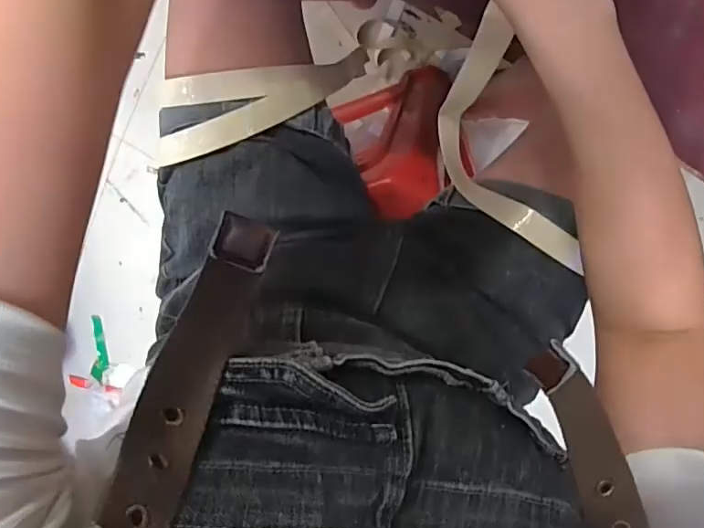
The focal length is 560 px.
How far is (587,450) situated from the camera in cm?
24.1

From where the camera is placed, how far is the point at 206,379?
0.666ft

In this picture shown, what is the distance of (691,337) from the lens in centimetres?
26.9

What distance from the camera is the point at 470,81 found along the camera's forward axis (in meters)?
0.402

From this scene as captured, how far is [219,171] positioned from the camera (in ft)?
1.413

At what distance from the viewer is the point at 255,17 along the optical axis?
0.411m

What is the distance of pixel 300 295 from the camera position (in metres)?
0.373

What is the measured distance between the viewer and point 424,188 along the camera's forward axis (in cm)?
54.0

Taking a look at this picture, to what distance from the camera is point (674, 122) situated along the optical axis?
1.066 feet

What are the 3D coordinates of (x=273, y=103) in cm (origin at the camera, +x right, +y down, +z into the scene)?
(-6.3, -12.6, 43.1)

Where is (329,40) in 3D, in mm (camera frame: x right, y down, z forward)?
(-42, -395, 943)

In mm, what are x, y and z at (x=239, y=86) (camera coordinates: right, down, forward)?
(-92, -140, 429)
